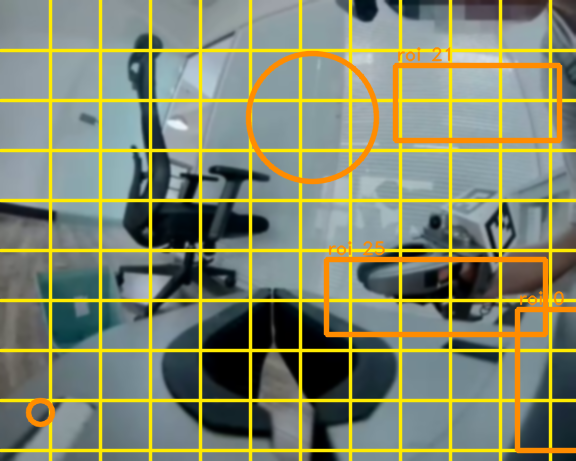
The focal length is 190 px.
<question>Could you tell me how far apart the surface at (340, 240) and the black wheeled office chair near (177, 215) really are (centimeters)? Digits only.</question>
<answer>75.6</answer>
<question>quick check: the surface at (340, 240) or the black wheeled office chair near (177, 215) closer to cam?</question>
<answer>black wheeled office chair near (177, 215)</answer>
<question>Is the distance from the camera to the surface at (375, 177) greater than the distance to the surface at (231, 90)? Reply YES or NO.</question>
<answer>NO</answer>
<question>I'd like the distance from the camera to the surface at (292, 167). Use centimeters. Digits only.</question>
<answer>108.0</answer>
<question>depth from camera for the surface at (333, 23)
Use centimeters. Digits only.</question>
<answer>92.7</answer>
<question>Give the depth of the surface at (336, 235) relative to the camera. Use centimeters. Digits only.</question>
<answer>98.0</answer>
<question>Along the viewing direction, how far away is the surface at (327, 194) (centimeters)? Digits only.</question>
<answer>99.8</answer>
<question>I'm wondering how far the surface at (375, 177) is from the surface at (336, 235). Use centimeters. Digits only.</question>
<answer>35.4</answer>
